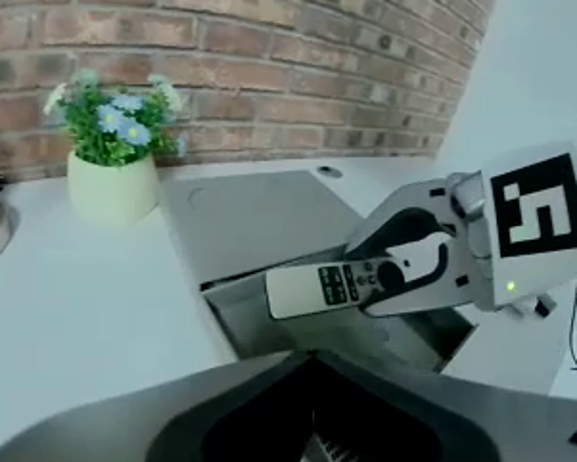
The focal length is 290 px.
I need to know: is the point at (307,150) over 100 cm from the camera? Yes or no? No.
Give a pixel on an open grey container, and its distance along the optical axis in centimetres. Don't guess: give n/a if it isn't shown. (219,298), 27.0 cm
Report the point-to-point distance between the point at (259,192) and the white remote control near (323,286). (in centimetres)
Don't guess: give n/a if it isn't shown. 19.1 cm.
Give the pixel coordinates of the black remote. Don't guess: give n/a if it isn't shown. n/a
